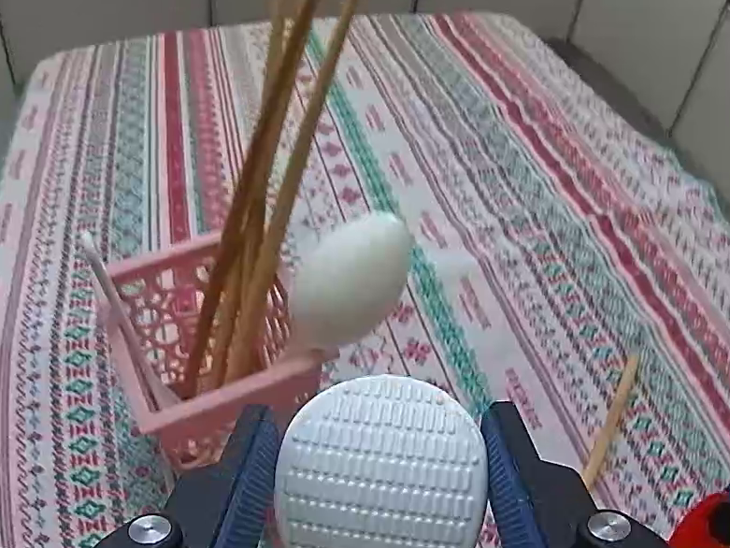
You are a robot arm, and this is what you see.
The physical width of the white spoon comes out to 0.035 m.
Taking its longest dimension, the white spoon measures about 0.058 m.
When the pink lattice basket and the white dimpled rice paddle are compared by camera distance, the farther is the pink lattice basket.
The depth at the white spoon is 0.192 m.
